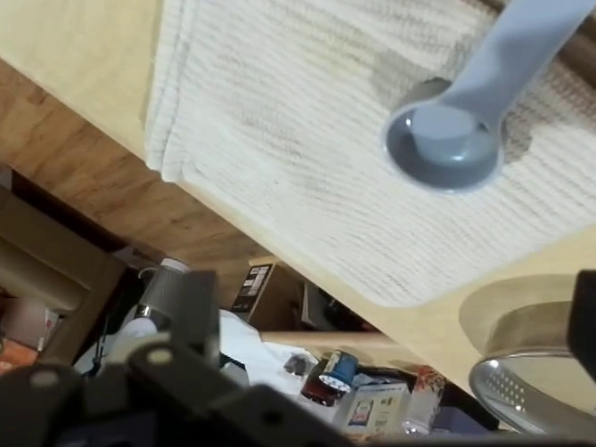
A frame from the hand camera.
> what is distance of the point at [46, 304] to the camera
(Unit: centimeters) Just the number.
352.1
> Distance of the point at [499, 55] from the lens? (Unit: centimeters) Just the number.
19.5
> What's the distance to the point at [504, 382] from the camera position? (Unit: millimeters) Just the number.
407
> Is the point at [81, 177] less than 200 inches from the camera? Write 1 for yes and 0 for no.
1
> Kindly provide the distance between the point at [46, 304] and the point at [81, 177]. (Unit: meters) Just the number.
0.890
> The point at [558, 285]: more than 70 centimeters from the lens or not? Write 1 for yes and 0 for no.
0
